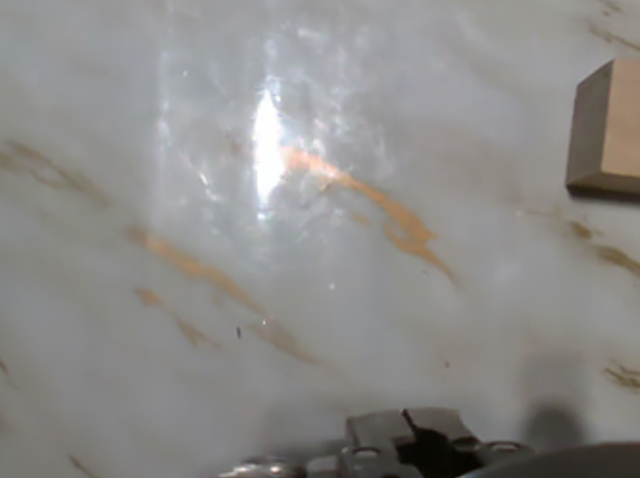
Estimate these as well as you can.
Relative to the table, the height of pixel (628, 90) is 4.9 centimeters.
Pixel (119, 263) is 0.0 centimeters above the table.
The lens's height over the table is 41.5 centimeters.
